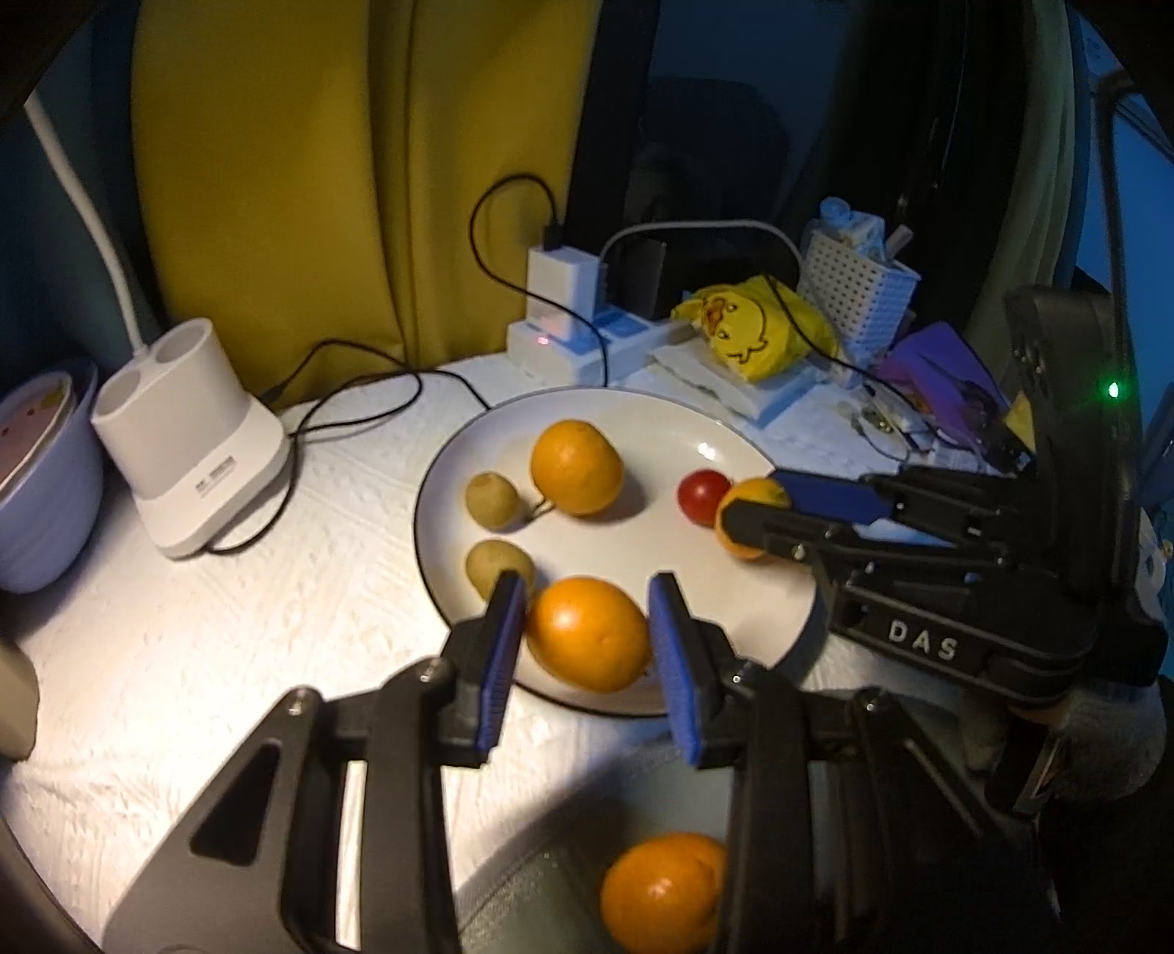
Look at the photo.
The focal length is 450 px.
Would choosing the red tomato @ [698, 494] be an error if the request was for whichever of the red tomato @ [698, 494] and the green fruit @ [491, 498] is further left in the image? yes
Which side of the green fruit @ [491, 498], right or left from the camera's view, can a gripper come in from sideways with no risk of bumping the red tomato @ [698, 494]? left
